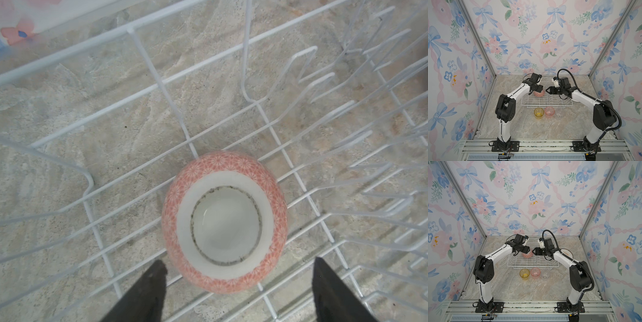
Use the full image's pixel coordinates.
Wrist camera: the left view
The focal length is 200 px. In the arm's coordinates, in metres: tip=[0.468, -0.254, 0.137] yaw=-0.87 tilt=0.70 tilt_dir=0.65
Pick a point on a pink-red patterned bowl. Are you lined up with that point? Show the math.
Pink-red patterned bowl: at (224, 223)
Spot straight below the gripper: (231, 253)
Gap right in the picture ≈ -0.005 m
Gap up in the picture ≈ 0.017 m
Picture right, in the arm's axes = (cos(yaw), sin(yaw)) = (cos(-0.87), sin(-0.87)) = (0.645, -0.764)
Picture up, in the arm's axes = (-sin(yaw), cos(yaw)) = (0.764, 0.645)
Move = gap right × picture right + gap up × picture up = -0.005 × (0.645, -0.764) + 0.017 × (0.764, 0.645) = (0.010, 0.015) m
Target = tip + move = (0.468, -0.254) + (0.010, 0.015) = (0.478, -0.239) m
Distance to move = √(0.010² + 0.015²) = 0.018 m
Lined up (within 0.02 m)? 0.018 < 0.02, so yes
